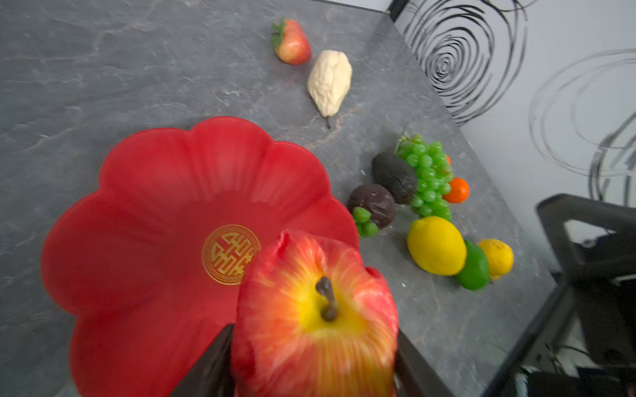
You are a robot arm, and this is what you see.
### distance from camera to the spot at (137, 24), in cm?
31.6

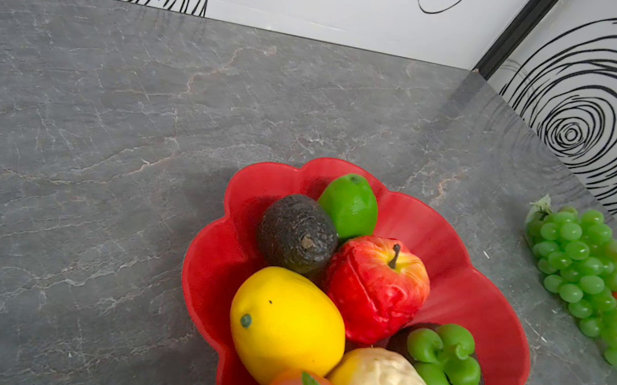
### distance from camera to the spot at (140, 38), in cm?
40.0

